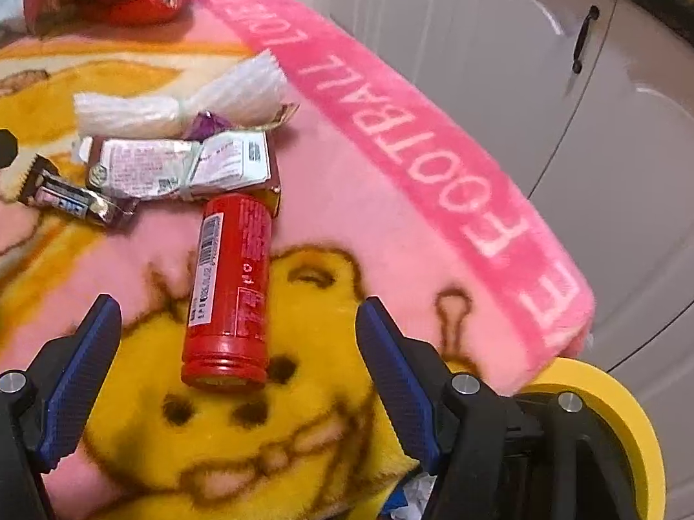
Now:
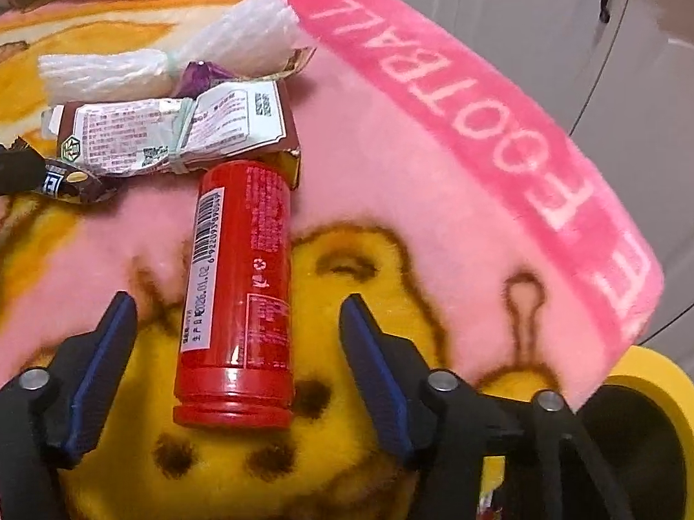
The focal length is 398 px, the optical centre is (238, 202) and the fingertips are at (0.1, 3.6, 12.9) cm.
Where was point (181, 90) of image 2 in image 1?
[191, 134]
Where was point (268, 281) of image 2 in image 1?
[253, 280]
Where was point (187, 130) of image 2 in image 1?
[194, 167]
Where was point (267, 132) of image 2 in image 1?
[256, 173]
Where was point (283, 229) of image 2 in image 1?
[265, 246]
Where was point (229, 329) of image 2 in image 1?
[224, 310]
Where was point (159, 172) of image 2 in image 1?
[171, 198]
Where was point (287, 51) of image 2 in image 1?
[276, 106]
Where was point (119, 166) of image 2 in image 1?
[139, 191]
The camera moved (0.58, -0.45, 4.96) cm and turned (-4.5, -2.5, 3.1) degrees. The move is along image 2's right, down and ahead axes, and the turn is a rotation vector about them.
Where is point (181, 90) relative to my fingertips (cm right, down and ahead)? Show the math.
In image 1: (191, 134)
Lens distortion: small
With the camera's turn undone = (191, 134) rotated by (4.5, 2.5, -3.1) degrees = (203, 104)
Shift in x = 203 - 181 = 22 px
Pixels from centre = 203 - 238 = -35 px
Depth = (focal length * move right - pixels from centre * move ahead) / shift = (398 * 0.58 - (-35) * 4.96) / 22 = (230.84 - (-173.6)) / 22 = 404.44 / 22 = 18.4 cm
Right of the camera: about -2.7 cm
Down from the camera: about -5.4 cm
From the fingertips = (right, down, depth) - fingertips = (-2.7, -5.4, 18.4) - (0.1, 3.6, 12.9) = (-2.8, -9.0, 5.5) cm
If I closed now, would that point be between the fingertips? no
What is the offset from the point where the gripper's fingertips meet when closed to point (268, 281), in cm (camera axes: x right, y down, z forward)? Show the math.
In image 1: (253, 280)
Lens distortion: small
With the camera's turn undone = (253, 280) rotated by (4.5, 2.5, -3.1) degrees = (273, 247)
Shift in y = 247 - 281 = -34 px
Pixels from centre = 247 - 202 = 45 px
Depth = (focal length * move down - pixels from centre * move ahead) / shift = (398 * (-0.45) - 45 * 4.96) / (-34) = (-179.1 - 223.2) / (-34) = -402.3 / (-34) = 11.8 cm
Right of the camera = (x - centre x) * depth / focal length = (268 - 238) * 11.8 / 398 = 0.9 cm
Down from the camera = (y - centre y) * depth / focal length = (281 - 202) * 11.8 / 398 = 2.3 cm
From the fingertips = (right, down, depth) - fingertips = (0.9, 2.3, 11.8) - (0.1, 3.6, 12.9) = (0.8, -1.3, -1.1) cm
If I closed now, would that point be between the fingertips? maybe
